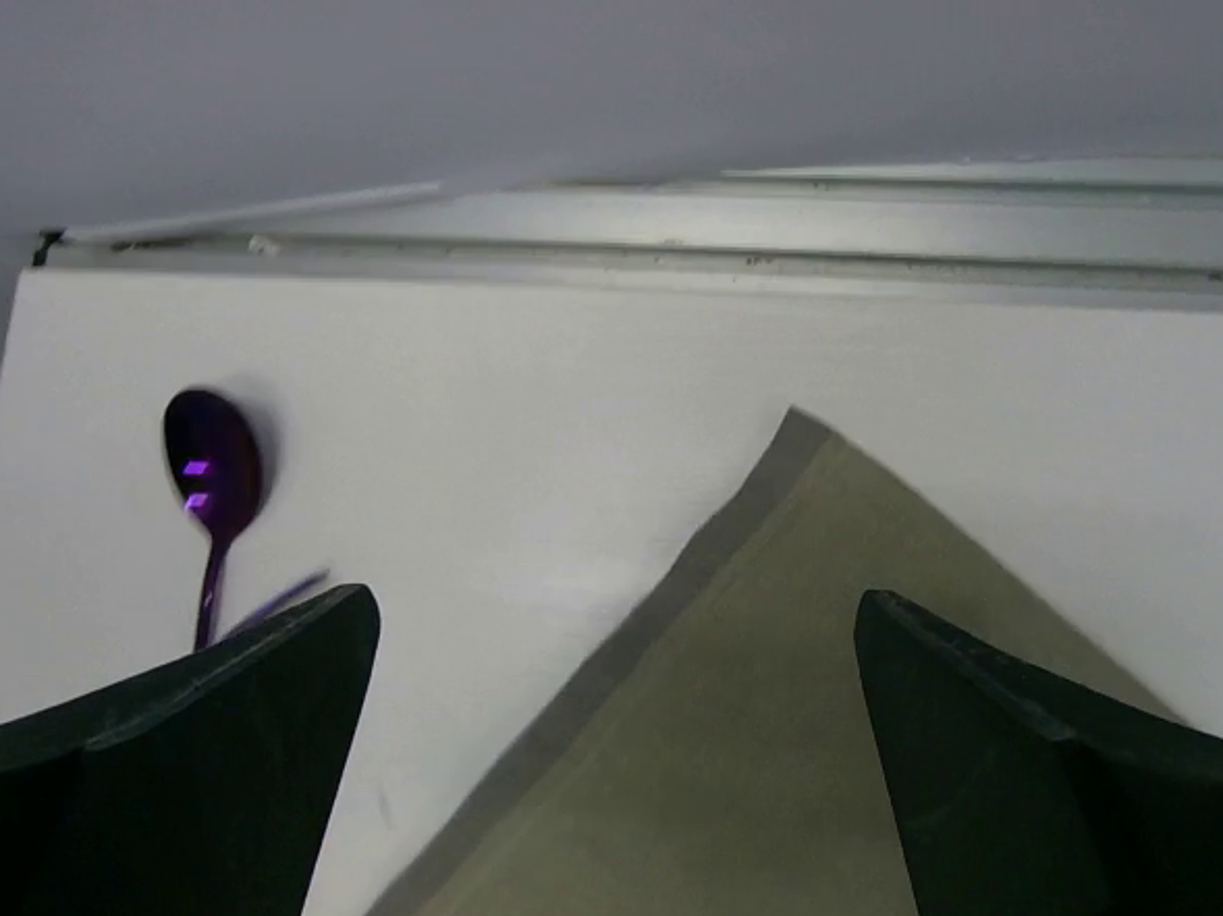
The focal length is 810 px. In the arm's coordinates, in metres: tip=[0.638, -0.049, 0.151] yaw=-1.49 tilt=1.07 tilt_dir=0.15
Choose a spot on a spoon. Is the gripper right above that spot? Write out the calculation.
Spoon: at (212, 455)
Going straight down, the gripper lands at: (675, 629)
Error right in the picture ≈ -0.163 m
Error up in the picture ≈ 0.059 m
Picture right, in the arm's axes = (cos(yaw), sin(yaw)) = (cos(-1.49), sin(-1.49)) = (0.081, -0.997)
Picture up, in the arm's axes = (-sin(yaw), cos(yaw)) = (0.997, 0.081)
Move = error right × picture right + error up × picture up = -0.163 × (0.081, -0.997) + 0.059 × (0.997, 0.081) = (0.046, 0.167) m
Goal = tip + move = (0.638, -0.049) + (0.046, 0.167) = (0.684, 0.118) m
Distance to move = √(0.046² + 0.167²) = 0.173 m
Lined up (within 0.02 m)? 0.173 ≥ 0.02, so no
